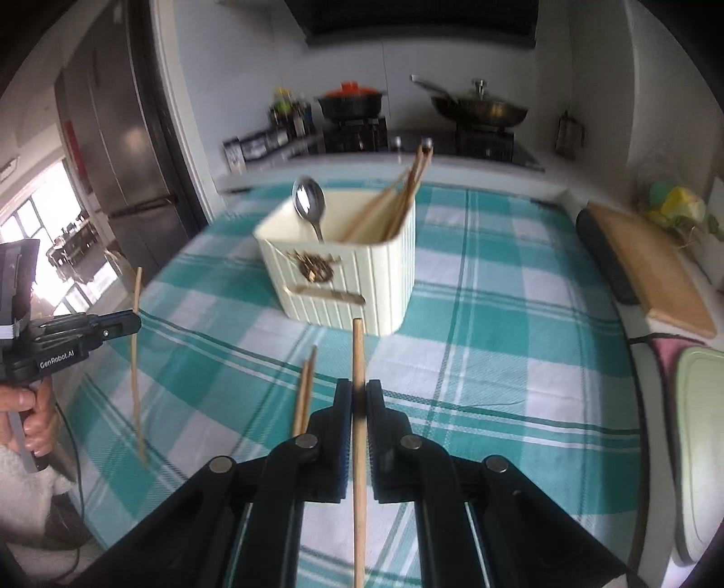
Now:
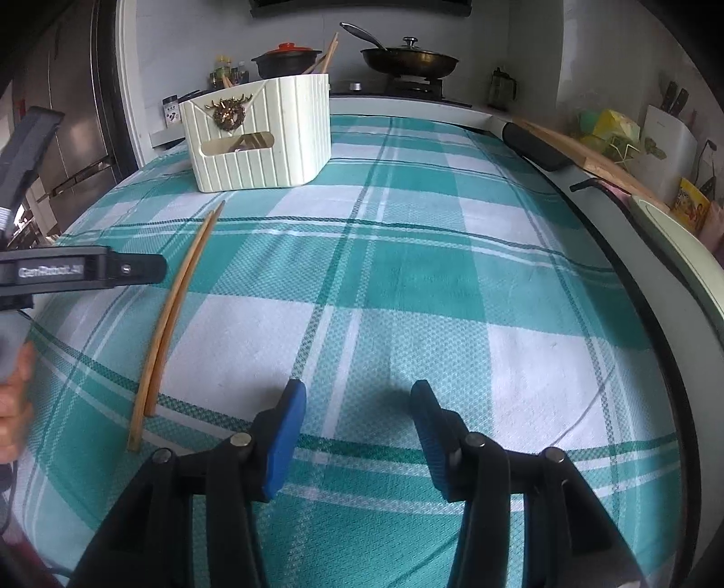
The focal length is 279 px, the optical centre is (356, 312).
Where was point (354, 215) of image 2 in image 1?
[437, 395]
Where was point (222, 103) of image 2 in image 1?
[307, 257]
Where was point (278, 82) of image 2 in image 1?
[370, 252]
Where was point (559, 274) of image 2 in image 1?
[584, 456]
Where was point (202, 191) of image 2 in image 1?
[287, 315]
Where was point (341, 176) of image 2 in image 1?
[426, 323]
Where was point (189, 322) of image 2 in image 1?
hidden
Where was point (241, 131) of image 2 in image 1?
[330, 286]
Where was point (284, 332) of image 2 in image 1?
[382, 514]
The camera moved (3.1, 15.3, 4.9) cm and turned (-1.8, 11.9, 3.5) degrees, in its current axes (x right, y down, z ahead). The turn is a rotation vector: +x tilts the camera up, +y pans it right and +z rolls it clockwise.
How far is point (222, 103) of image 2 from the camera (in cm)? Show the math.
In image 1: (307, 257)
Lens distortion: too large to triangulate
Depth by eye ≈ 19.6 cm
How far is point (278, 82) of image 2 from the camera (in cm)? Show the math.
In image 1: (370, 252)
Lens distortion: too large to triangulate
Depth by eye ≈ 18.3 cm
